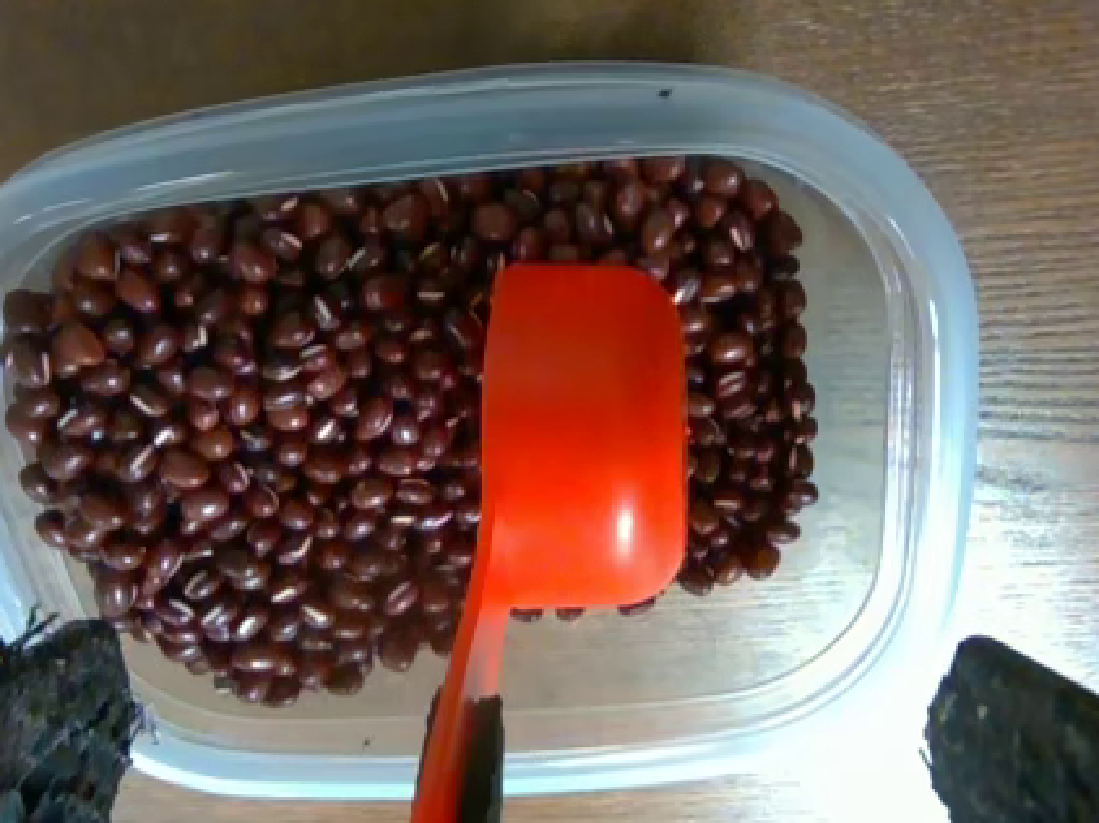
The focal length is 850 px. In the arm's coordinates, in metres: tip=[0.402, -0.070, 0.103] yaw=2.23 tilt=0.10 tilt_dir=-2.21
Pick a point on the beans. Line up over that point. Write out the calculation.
Beans: pixel (238, 470)
Spot straight below the gripper: (548, 526)
Gap right in the picture ≈ -0.054 m
Gap up in the picture ≈ -0.001 m
Picture right, in the arm's axes = (cos(yaw), sin(yaw)) = (cos(2.23), sin(2.23)) = (-0.612, 0.790)
Picture up, in the arm's axes = (-sin(yaw), cos(yaw)) = (-0.790, -0.612)
Move = gap right * picture right + gap up * picture up = -0.054 * (-0.612, 0.790) + (-0.001) * (-0.790, -0.612) = (0.034, -0.042) m
Target = tip + move = (0.402, -0.070) + (0.034, -0.042) = (0.436, -0.112) m
Length of the move = sqrt(0.034^2 + (-0.042)^2) = 0.054 m
Lined up to begin with (within 0.02 m)? 0.054 >= 0.02, so no
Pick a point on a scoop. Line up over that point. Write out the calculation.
Scoop: pixel (576, 441)
Spot straight below the gripper: (548, 526)
Gap right in the picture ≈ 0.005 m
Gap up in the picture ≈ 0.013 m
Picture right, in the arm's axes = (cos(yaw), sin(yaw)) = (cos(2.23), sin(2.23)) = (-0.612, 0.790)
Picture up, in the arm's axes = (-sin(yaw), cos(yaw)) = (-0.790, -0.612)
Move = gap right * picture right + gap up * picture up = 0.005 * (-0.612, 0.790) + 0.013 * (-0.790, -0.612) = (-0.013, -0.004) m
Target = tip + move = (0.402, -0.070) + (-0.013, -0.004) = (0.389, -0.074) m
Length of the move = sqrt((-0.013)^2 + (-0.004)^2) = 0.014 m
Lined up to begin with (within 0.02 m)? 0.014 < 0.02, so yes
